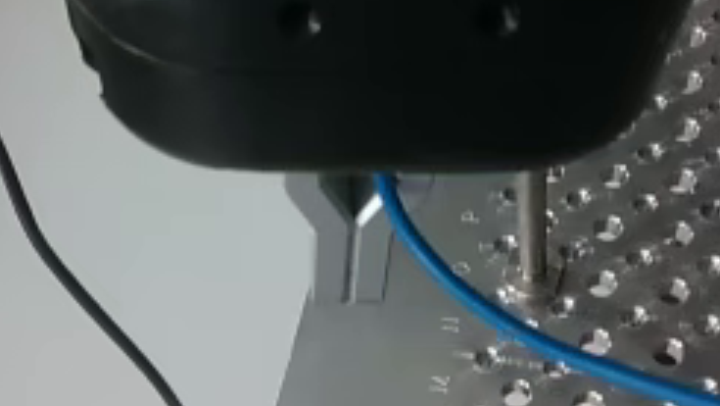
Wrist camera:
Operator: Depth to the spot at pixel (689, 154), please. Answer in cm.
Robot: About 30.2 cm.
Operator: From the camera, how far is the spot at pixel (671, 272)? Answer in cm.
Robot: About 28.1 cm.
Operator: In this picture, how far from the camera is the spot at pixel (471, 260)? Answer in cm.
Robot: About 29.6 cm.
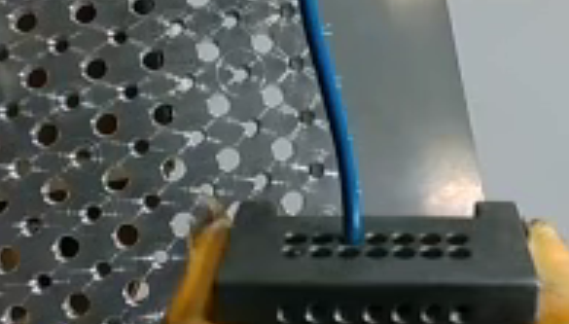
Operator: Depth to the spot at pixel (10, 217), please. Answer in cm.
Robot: About 31.0 cm.
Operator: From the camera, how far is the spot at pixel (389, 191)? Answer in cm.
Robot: About 32.4 cm.
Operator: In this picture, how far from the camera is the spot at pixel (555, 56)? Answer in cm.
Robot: About 34.4 cm.
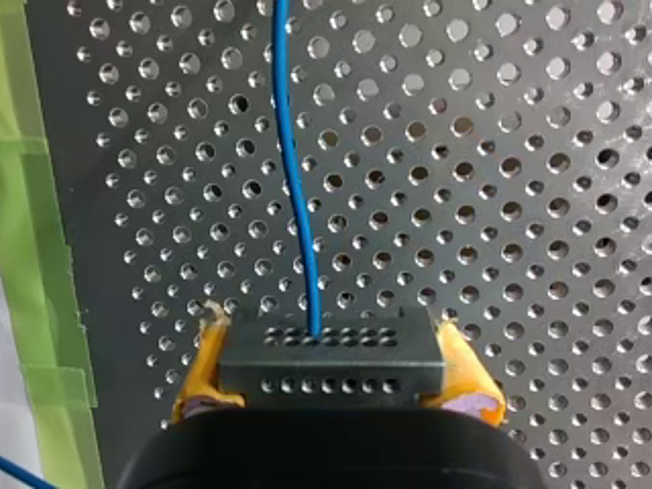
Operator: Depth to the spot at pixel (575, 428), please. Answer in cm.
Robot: About 31.0 cm.
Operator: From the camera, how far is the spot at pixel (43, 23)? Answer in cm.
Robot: About 28.7 cm.
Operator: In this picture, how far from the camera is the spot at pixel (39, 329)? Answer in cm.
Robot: About 33.7 cm.
